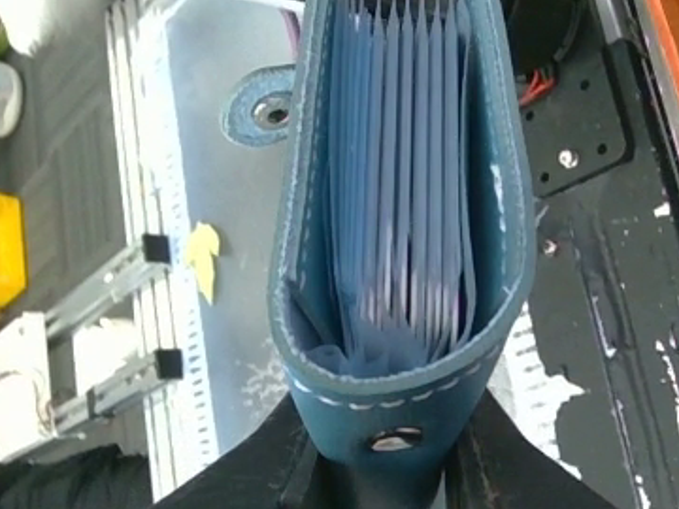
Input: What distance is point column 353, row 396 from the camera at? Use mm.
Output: 85 mm.
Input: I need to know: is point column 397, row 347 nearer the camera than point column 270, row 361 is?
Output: Yes.
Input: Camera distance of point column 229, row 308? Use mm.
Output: 729 mm.
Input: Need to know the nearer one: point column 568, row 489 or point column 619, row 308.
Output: Point column 568, row 489.
